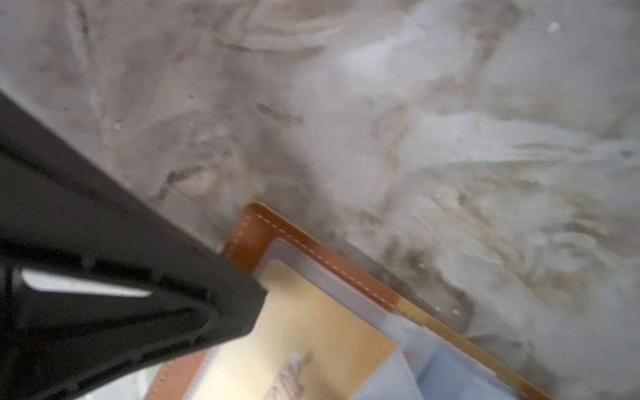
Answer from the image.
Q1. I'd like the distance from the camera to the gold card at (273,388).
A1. ~128mm

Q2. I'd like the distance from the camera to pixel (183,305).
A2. ~88mm

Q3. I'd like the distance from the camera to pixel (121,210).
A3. ~79mm

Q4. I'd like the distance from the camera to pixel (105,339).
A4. ~87mm

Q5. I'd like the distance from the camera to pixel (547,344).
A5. ~121mm

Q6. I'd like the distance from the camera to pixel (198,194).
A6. ~148mm

